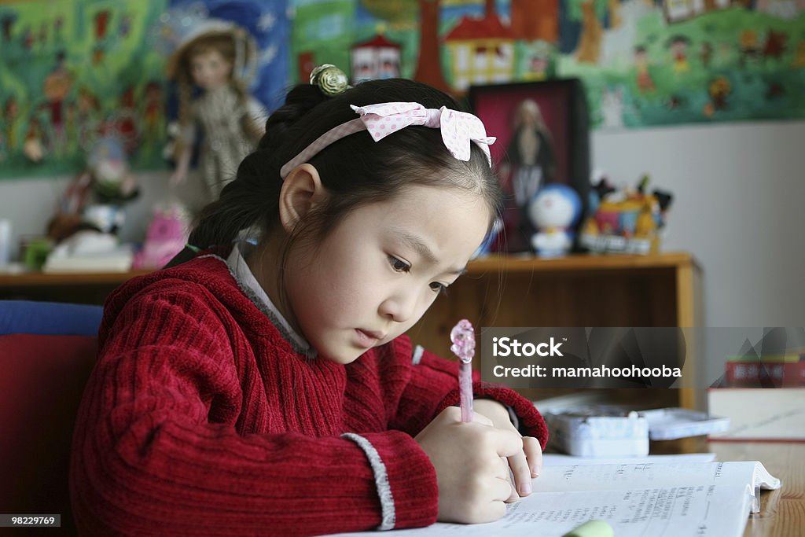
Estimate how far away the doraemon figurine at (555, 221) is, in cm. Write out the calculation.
Edges: (555, 184), (555, 257)
Physical size ≈ 15.0 cm
Apparent size = 257 − 184 = 73 px
Focal length ≈ 850 px
Distance from the camera = focal length × physical size / apparent size = 850 × 15.0 / 73 = 174.7 cm
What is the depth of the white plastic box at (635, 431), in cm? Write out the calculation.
Edges: (547, 428), (728, 428)
Physical size ≈ 21.0 cm
Apparent size = 728 − 547 = 181 px
Distance from the camera = focal length × physical size / apparent size = 850 × 21.0 / 181 = 98.6 cm
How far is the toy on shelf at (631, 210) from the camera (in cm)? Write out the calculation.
Edges: (582, 225), (665, 225)
Physical size ≈ 16.2 cm
Apparent size = 665 − 582 = 83 px
Distance from the camera = focal length × physical size / apparent size = 850 × 16.2 / 83 = 165.9 cm
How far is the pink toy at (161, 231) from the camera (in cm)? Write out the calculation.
Edges: (179, 203), (153, 269)
Physical size ≈ 16.8 cm
Apparent size = √((179 − 153)² + (269 − 203)²) = 71 px
Distance from the camera = focal length × physical size / apparent size = 850 × 16.8 / 71 = 201.1 cm
